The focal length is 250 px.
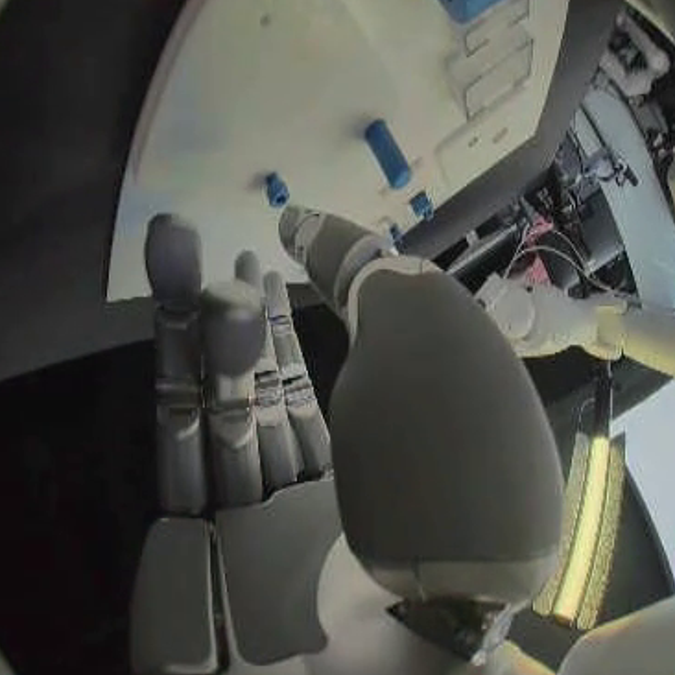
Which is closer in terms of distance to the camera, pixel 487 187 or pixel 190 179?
pixel 190 179

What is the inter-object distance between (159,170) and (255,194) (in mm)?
68

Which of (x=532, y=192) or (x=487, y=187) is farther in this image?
(x=532, y=192)

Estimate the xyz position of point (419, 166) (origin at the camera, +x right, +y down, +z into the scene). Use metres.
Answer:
(0.084, -0.141, 0.225)

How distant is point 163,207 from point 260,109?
0.07 meters

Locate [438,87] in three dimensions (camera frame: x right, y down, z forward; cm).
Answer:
(7.3, -14.7, 13.8)

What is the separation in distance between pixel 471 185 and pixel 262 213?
1.131 ft

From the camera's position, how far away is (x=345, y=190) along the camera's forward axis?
0.21 m

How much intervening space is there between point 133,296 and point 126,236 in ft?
0.20

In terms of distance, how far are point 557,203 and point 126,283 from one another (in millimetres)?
891

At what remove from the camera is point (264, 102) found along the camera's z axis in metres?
0.10

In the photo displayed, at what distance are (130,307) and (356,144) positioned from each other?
0.23 metres

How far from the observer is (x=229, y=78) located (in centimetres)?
8.1

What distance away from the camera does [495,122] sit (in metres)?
0.19

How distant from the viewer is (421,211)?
0.27m

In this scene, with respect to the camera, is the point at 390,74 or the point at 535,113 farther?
the point at 535,113

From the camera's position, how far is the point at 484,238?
5.054 ft

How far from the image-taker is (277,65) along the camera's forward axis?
3.39 inches

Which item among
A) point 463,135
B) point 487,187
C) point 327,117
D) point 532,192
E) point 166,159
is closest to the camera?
point 166,159

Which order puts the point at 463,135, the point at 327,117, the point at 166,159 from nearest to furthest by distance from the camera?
1. the point at 166,159
2. the point at 327,117
3. the point at 463,135

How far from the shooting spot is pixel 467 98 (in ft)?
0.43

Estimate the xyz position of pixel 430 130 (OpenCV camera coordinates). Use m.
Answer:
(0.081, -0.146, 0.180)

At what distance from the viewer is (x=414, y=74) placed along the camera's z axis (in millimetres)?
122
